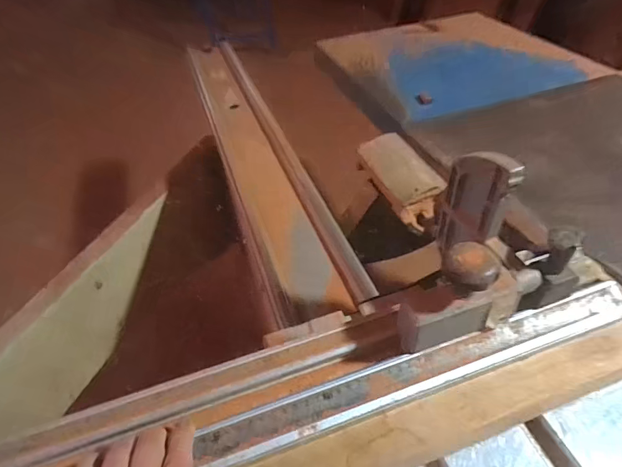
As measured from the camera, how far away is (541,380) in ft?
1.259

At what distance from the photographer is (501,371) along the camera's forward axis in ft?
1.278

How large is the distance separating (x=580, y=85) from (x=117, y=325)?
3.952ft

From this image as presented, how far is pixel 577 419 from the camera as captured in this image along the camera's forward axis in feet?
1.287

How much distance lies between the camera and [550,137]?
2.352ft

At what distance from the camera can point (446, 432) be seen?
0.362 metres

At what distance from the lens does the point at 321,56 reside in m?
1.127

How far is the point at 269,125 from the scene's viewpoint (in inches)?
39.31

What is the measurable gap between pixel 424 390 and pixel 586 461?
0.155 m

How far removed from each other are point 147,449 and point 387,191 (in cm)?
53.8

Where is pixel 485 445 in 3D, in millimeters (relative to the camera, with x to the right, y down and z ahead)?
(162, 196, 383)

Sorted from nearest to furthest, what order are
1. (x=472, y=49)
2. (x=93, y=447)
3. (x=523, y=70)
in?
(x=93, y=447) < (x=523, y=70) < (x=472, y=49)

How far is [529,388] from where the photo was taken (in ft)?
1.246

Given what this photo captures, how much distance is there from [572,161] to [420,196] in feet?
0.833

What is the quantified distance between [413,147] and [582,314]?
0.430 m

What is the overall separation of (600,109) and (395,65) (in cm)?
45.3

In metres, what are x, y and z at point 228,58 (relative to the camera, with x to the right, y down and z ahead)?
(-0.272, -0.578, 1.364)

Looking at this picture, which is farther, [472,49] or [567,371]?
[472,49]

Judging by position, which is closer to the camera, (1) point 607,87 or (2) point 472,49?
(1) point 607,87

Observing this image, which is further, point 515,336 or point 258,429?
point 515,336

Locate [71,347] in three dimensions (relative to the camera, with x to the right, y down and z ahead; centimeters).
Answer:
(-55.4, 26.4, 95.5)

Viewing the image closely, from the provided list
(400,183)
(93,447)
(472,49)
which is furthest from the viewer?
(472,49)

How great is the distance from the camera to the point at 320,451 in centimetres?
34.6
